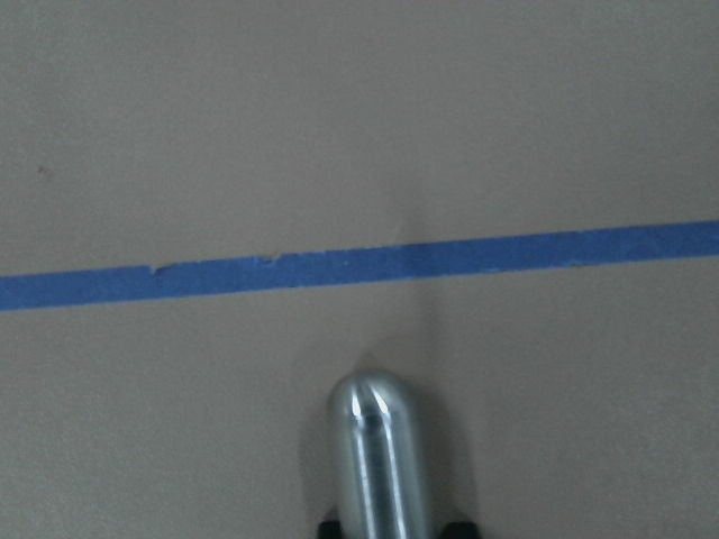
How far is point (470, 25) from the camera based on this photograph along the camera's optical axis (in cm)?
14.4

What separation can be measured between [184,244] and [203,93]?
4.2 centimetres

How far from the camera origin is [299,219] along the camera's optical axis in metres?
0.147

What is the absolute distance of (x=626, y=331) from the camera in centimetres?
14.7

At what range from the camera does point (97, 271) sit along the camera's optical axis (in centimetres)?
14.9

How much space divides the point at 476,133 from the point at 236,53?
0.070 metres

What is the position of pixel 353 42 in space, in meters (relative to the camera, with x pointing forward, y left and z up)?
(0.145, 0.002, 0.064)

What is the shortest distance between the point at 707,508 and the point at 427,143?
13.2 centimetres

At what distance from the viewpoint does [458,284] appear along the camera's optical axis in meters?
0.147

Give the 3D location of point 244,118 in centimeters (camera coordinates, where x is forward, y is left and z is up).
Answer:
(14.6, 3.2, 4.3)

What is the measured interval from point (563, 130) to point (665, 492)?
4.22 inches

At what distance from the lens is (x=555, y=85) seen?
0.144 meters

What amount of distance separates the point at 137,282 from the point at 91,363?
0.027 m

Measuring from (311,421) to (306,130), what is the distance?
8.3 cm

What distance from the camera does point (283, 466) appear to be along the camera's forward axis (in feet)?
0.495

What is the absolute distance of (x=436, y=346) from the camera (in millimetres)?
148

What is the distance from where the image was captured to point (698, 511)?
14.9 cm

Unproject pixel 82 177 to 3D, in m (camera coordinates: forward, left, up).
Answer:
(0.148, 0.079, 0.027)
